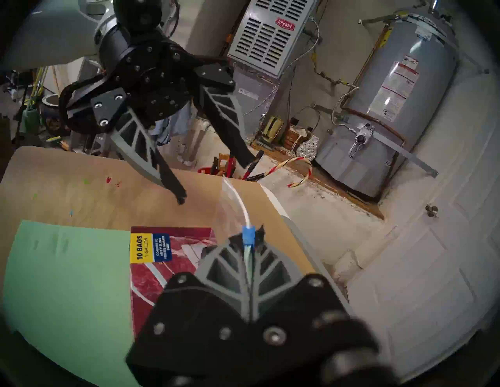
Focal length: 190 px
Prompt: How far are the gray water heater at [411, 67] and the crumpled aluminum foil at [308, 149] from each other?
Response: My estimate is 925 mm.

